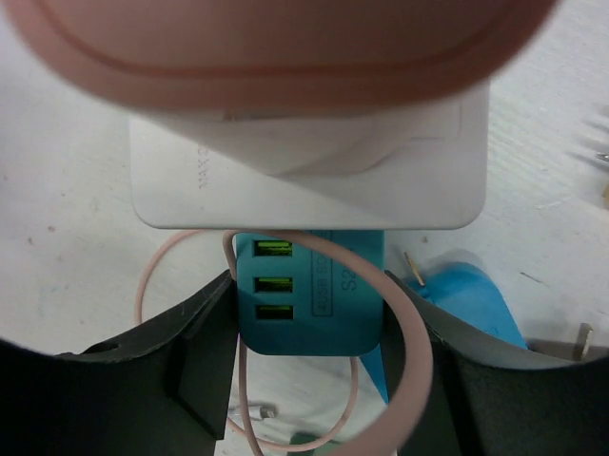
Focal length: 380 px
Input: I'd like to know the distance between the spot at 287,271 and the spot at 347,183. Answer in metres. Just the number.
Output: 0.043
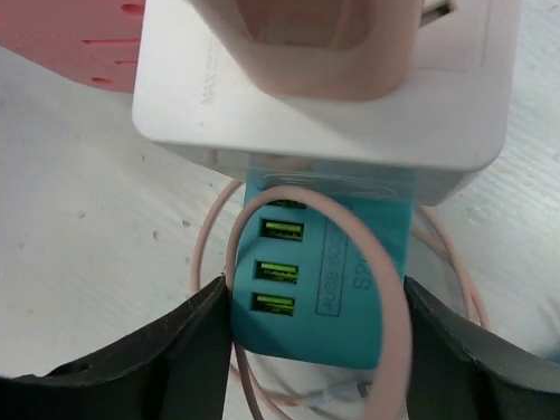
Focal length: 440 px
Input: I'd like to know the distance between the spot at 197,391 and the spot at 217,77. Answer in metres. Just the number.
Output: 0.069
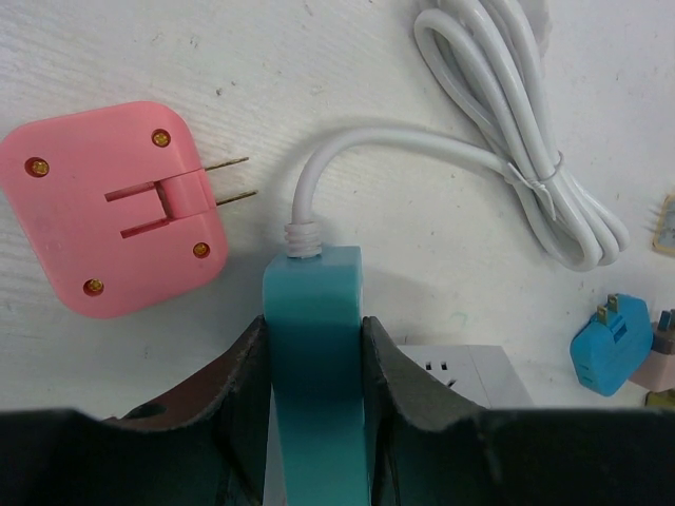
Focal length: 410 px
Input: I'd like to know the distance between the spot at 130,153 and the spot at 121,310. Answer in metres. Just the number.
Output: 0.052
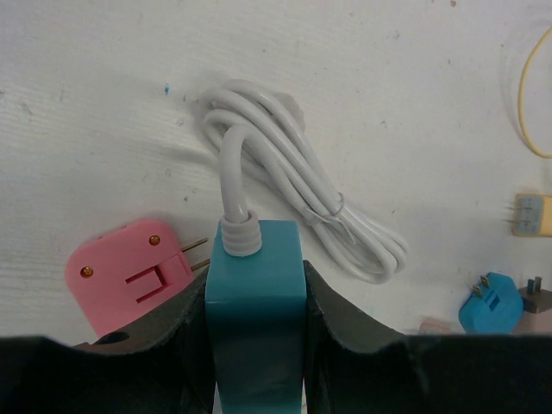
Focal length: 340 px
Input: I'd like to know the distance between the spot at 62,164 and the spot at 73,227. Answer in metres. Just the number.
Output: 0.033
